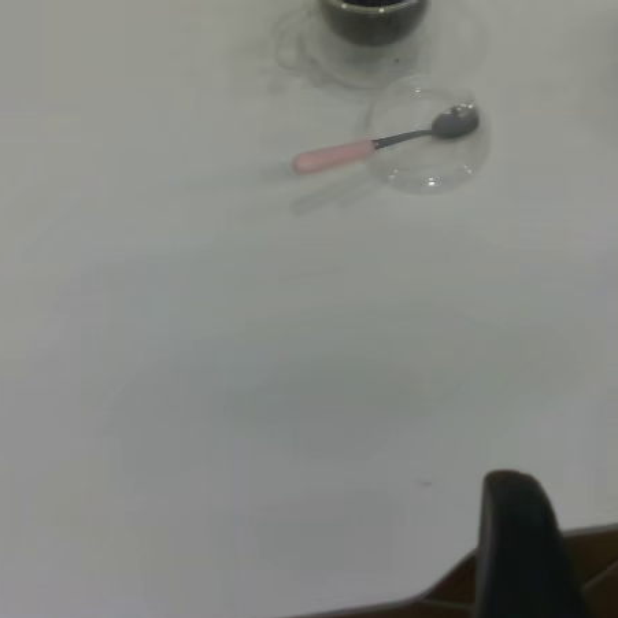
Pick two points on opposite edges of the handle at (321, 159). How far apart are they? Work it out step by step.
Real size ≈ 5.7 cm
Endpoints: (292, 167), (374, 146)
Size in the image = √((374 − 292)² + (167 − 146)²) = 85 px
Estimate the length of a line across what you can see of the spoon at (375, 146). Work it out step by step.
Real size ≈ 13.1 cm
Endpoints: (296, 171), (478, 115)
Size in the image = √((478 − 296)² + (171 − 115)²) = 190 px
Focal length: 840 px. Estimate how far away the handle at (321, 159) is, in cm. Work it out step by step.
Depth = focal length × real size / size in the image = 840 × 5.7 / 85 = 56.3 cm
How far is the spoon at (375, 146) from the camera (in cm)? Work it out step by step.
Depth = focal length × real size / size in the image = 840 × 13.1 / 190 = 57.9 cm
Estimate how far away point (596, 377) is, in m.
0.50
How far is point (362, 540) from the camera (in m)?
0.46
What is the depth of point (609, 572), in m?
1.11
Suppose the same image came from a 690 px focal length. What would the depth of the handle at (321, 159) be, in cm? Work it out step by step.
Depth = focal length × real size / size in the image = 690 × 5.7 / 85 = 46.3 cm
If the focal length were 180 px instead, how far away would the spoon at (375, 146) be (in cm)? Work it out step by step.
Depth = focal length × real size / size in the image = 180 × 13.1 / 190 = 12.4 cm
